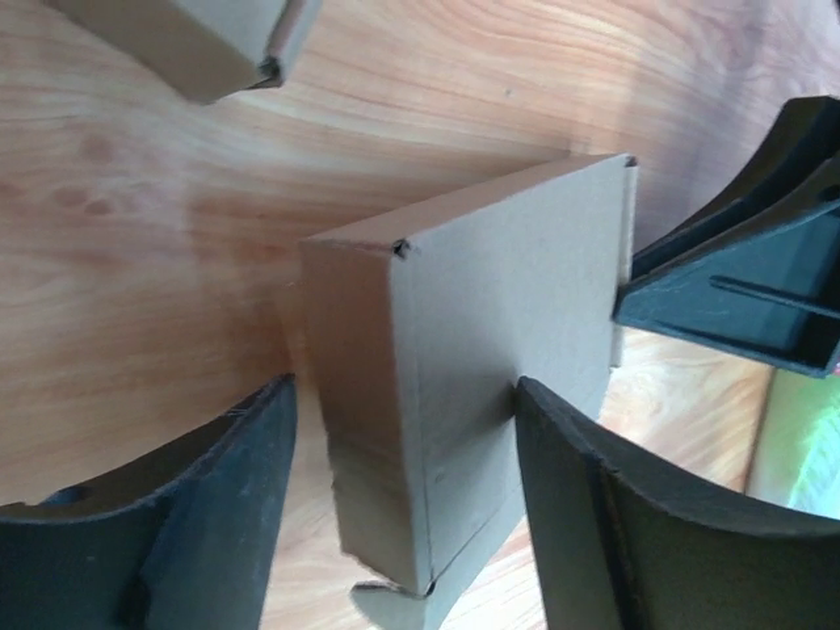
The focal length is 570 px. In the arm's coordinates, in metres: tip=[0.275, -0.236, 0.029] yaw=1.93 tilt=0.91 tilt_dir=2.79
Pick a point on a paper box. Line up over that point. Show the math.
Paper box: pixel (458, 288)
Where the gripper would land: (403, 386)
Error right in the picture ≈ -0.008 m, after correcting for the viewing angle (in raw pixels, the point is right of the landing spot)
Error up in the picture ≈ 0.031 m
Picture right, in the arm's axes = (cos(yaw), sin(yaw)) = (cos(1.93), sin(1.93)) = (-0.352, 0.936)
Picture up, in the arm's axes = (-sin(yaw), cos(yaw)) = (-0.936, -0.352)
Move = error right × picture right + error up × picture up = -0.008 × (-0.352, 0.936) + 0.031 × (-0.936, -0.352) = (-0.026, -0.018) m
Goal = tip + move = (0.275, -0.236) + (-0.026, -0.018) = (0.249, -0.254) m
Length of the move = √((-0.026)² + (-0.018)²) = 0.032 m
Lined up before moving (within 0.02 m)? 0.032 ≥ 0.02, so no
